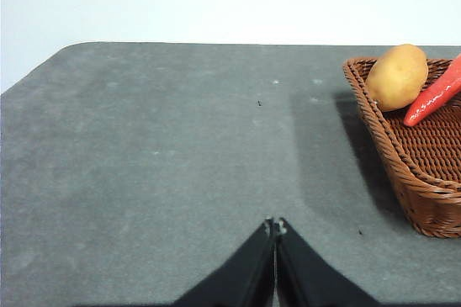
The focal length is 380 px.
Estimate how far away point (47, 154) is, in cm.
39.1
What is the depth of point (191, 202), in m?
0.34
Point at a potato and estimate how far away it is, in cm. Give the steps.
Pixel: (397, 76)
Endpoints: (382, 56), (415, 97)
Apparent size = √((415 - 382)² + (97 - 56)²) = 53 px
Physical size ≈ 6.1 cm
Depth = focal length × physical size / apparent size = 380 × 6.1 / 53 = 43.7 cm
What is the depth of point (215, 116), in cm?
47.9
